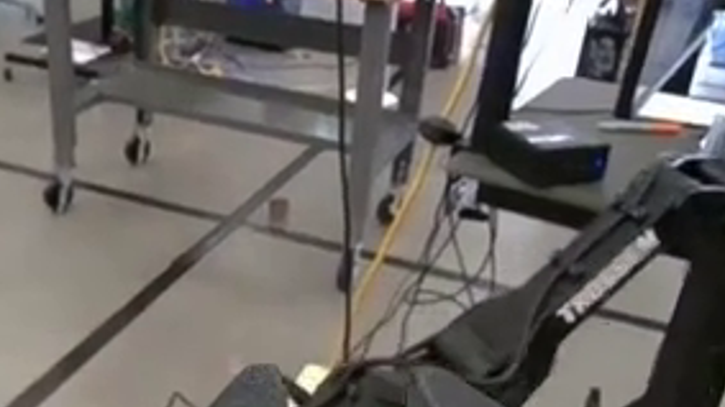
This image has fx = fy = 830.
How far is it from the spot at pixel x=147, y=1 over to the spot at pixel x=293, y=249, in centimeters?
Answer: The distance of the spot at pixel x=147, y=1 from the spot at pixel x=293, y=249 is about 127.9 cm.
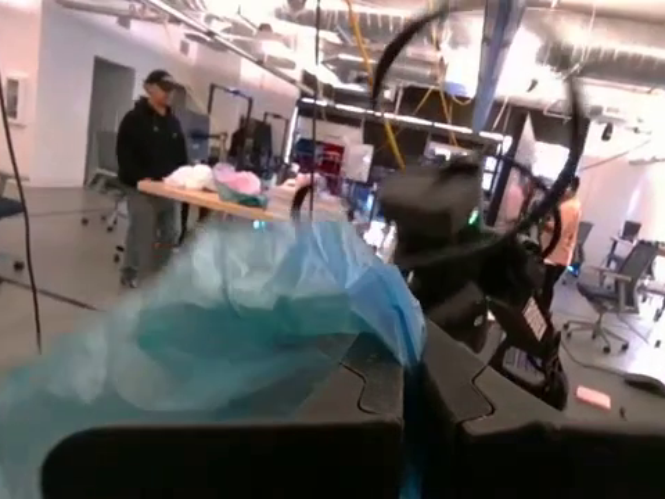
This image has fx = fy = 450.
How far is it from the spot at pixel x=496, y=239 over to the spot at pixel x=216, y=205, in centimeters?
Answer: The distance of the spot at pixel x=496, y=239 from the spot at pixel x=216, y=205 is about 252.7 cm.
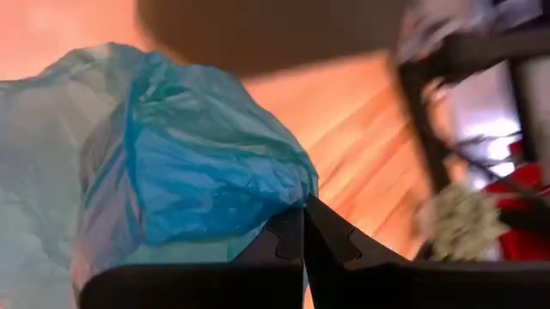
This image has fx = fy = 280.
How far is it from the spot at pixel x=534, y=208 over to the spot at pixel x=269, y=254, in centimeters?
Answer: The distance of the spot at pixel x=534, y=208 from the spot at pixel x=269, y=254 is about 68.8 cm.
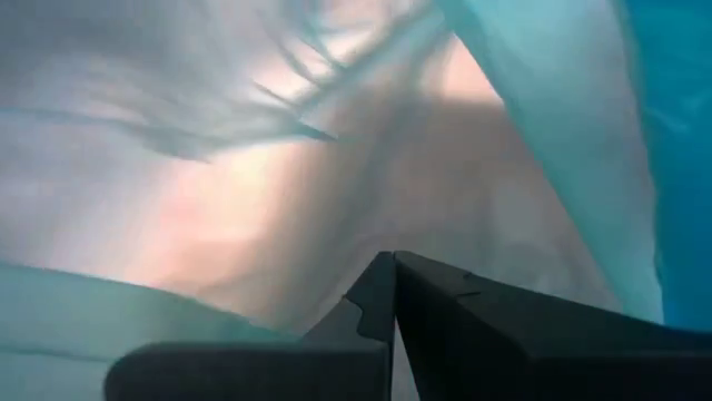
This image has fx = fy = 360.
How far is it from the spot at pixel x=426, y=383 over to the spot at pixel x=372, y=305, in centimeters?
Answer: The distance of the spot at pixel x=426, y=383 from the spot at pixel x=372, y=305 is about 2.6 cm.
